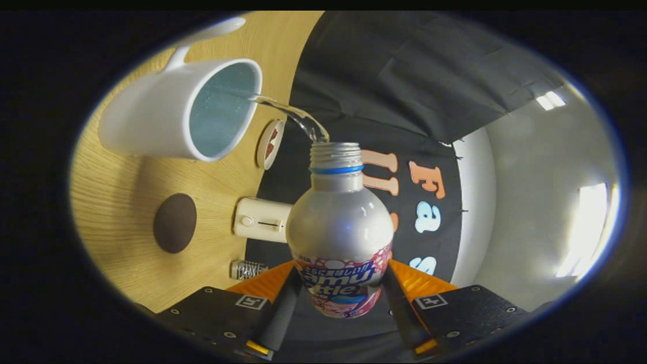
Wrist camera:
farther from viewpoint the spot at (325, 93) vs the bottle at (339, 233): The spot at (325, 93)
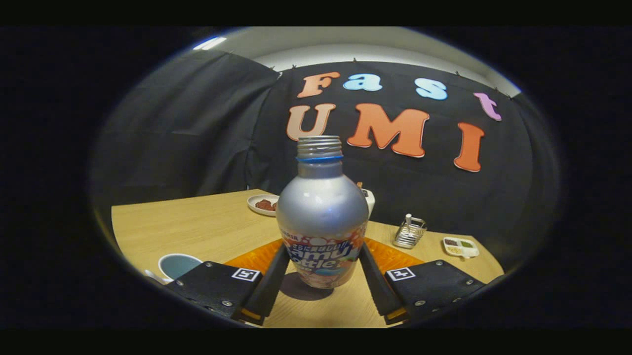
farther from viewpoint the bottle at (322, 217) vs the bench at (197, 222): The bench
